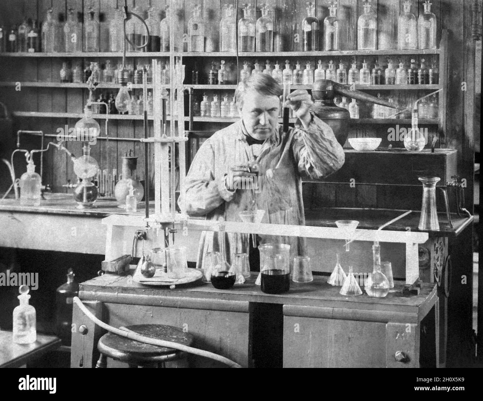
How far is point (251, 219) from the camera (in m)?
3.166
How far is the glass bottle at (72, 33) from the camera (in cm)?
438.7
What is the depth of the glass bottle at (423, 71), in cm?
376.6
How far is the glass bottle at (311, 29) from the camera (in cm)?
397.1
